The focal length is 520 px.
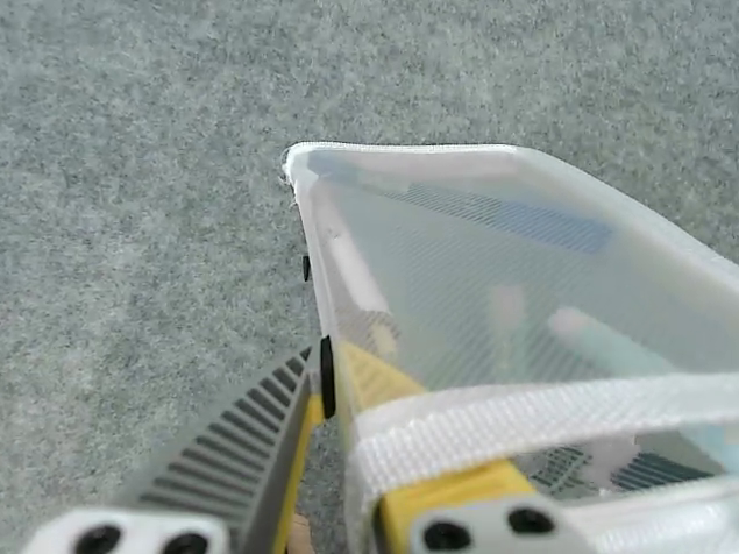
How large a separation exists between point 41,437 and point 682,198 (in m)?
0.359

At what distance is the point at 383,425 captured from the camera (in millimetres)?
92

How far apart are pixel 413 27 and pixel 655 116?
0.150 metres

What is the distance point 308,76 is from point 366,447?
220 millimetres

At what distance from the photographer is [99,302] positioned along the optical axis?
24.3cm

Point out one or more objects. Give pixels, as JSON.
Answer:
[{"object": "pouch", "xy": [463, 290]}]

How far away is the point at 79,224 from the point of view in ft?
0.793

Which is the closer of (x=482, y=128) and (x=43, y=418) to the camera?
(x=43, y=418)

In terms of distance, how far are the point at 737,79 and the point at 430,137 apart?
19.8 centimetres

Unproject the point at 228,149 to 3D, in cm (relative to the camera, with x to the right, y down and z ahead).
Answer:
(-6.8, -6.2, 25.6)

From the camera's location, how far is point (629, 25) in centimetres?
30.1

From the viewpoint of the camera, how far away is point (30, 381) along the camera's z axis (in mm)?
238

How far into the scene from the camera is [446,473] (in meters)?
0.084

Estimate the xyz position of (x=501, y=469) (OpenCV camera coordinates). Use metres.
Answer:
(0.021, 0.031, 0.085)

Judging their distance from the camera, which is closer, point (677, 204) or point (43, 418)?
point (43, 418)

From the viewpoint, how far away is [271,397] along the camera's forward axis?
107 millimetres

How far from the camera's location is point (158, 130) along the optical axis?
0.817 ft
